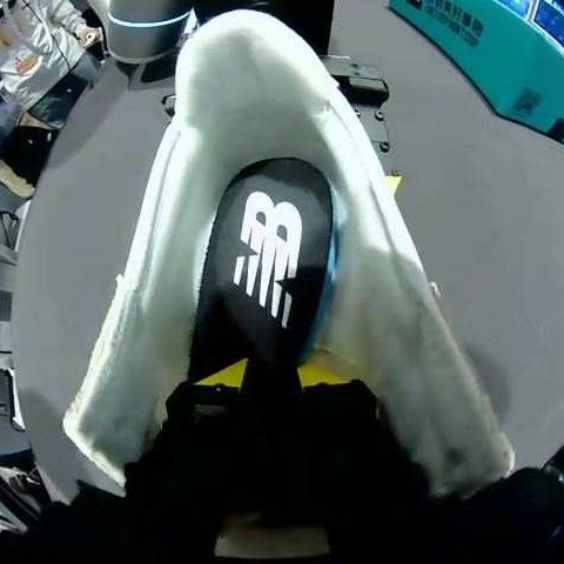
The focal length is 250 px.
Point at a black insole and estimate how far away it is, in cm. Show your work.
Pixel: (272, 235)
Edges: (205, 263), (324, 284)
Size in pixels = sqrt((324 - 205)^2 + (284 - 263)^2) = 121 px
Physical size ≈ 5.4 cm
Distance = focal length * physical size / size in pixels = 250 * 5.4 / 121 = 11.2 cm
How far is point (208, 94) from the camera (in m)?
0.065
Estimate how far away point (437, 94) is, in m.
0.165
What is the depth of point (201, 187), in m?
0.095
